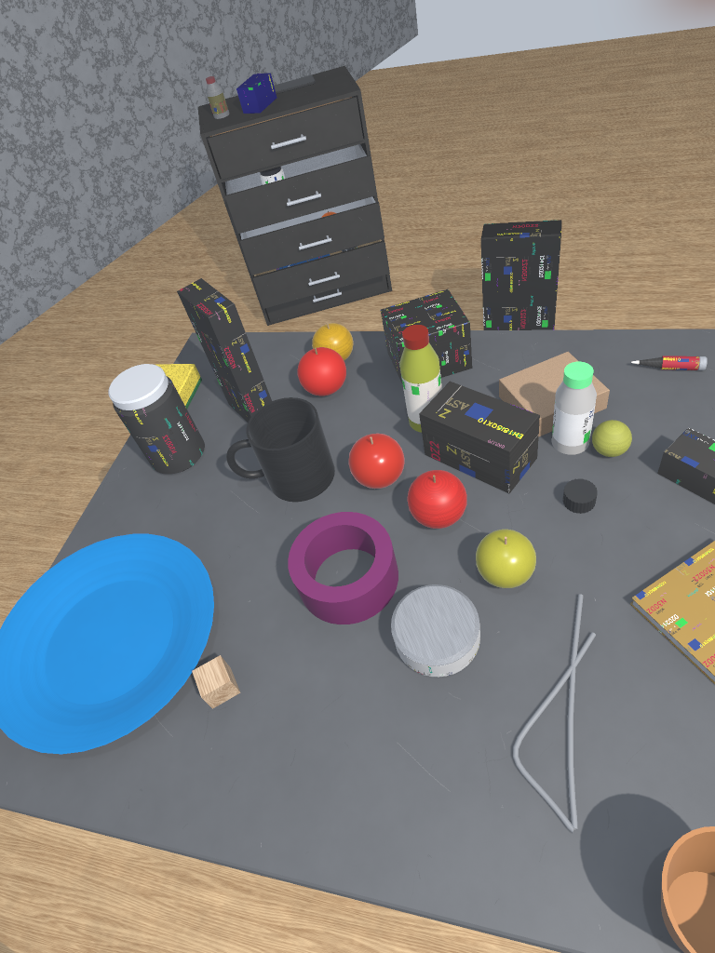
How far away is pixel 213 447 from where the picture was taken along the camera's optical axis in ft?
2.816

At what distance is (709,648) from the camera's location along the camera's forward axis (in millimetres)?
554

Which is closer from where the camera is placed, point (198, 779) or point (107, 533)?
point (198, 779)

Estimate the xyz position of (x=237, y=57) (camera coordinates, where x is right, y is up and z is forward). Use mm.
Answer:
(-674, 2362, 3486)

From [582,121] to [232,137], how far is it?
2201mm

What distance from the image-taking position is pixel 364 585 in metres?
0.618

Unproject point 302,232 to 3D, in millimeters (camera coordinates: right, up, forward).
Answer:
(-198, 872, 2207)

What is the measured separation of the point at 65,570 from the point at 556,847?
1.943ft

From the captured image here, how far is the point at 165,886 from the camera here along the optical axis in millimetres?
1333

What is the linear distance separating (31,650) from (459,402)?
55.7 centimetres

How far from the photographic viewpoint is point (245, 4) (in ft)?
11.202

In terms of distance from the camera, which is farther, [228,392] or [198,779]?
[228,392]

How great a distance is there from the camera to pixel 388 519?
725mm

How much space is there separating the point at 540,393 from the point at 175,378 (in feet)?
1.715

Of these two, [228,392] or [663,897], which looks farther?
[228,392]

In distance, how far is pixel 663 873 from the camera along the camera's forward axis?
0.404 meters

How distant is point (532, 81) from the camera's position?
12.448 ft

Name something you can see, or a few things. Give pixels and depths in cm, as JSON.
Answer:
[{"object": "box", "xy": [225, 347], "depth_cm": 75.1}, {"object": "marker", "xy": [675, 363], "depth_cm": 78.4}]
